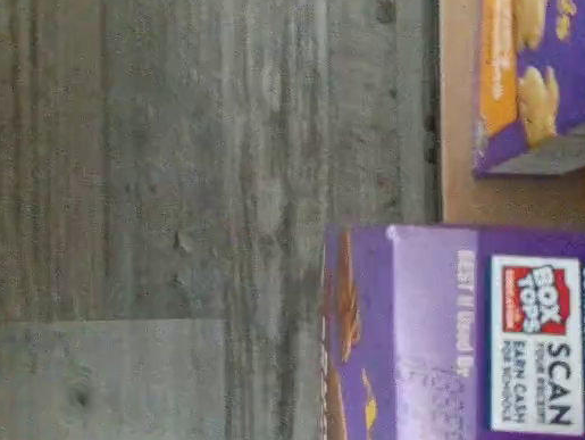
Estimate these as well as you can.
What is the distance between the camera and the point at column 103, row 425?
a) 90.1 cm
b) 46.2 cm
b
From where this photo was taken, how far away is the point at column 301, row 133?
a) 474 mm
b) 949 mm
a
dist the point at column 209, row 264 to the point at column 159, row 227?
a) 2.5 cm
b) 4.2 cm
b
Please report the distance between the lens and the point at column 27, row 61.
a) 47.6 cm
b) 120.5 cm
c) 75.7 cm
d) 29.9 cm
a
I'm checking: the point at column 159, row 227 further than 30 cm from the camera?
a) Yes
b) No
a
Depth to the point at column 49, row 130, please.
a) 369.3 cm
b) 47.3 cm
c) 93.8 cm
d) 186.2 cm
b
